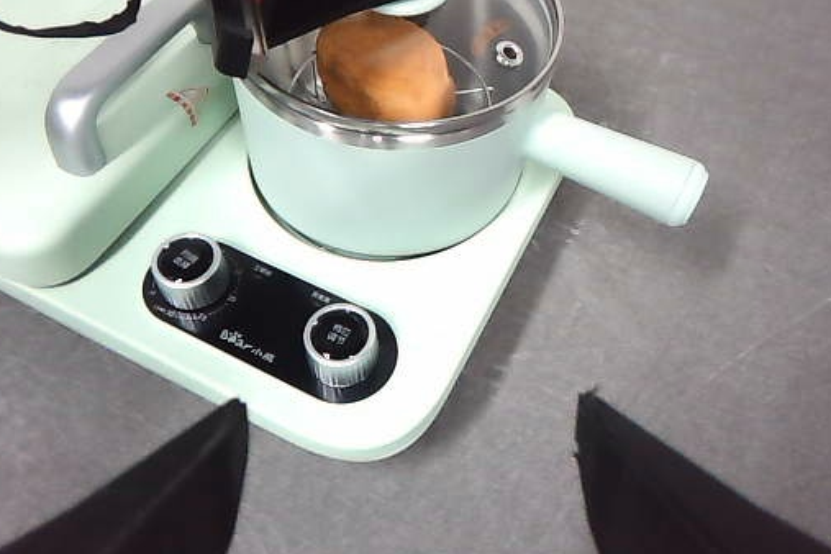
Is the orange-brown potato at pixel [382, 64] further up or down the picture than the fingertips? Up.
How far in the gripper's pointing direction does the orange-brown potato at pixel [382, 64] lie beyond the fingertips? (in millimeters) Roughly 244 millimeters.
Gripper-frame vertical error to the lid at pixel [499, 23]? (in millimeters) Up 40 millimeters.
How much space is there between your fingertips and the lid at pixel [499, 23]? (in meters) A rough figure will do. Roughly 0.29 meters.
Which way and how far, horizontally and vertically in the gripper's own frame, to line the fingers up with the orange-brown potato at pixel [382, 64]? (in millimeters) Left 12 millimeters / up 26 millimeters.
